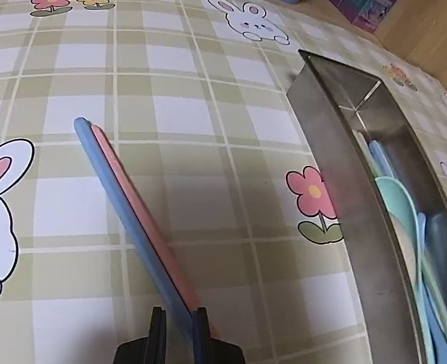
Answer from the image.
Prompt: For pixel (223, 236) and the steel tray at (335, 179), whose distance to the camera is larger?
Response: The steel tray at (335, 179)

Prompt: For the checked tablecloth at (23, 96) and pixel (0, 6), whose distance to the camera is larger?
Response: Pixel (0, 6)

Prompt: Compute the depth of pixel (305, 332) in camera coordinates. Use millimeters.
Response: 145 millimeters

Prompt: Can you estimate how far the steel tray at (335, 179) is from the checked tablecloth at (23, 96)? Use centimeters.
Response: 20.1 centimeters

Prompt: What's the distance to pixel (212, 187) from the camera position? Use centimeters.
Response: 17.2 centimeters

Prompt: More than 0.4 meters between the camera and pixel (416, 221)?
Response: No

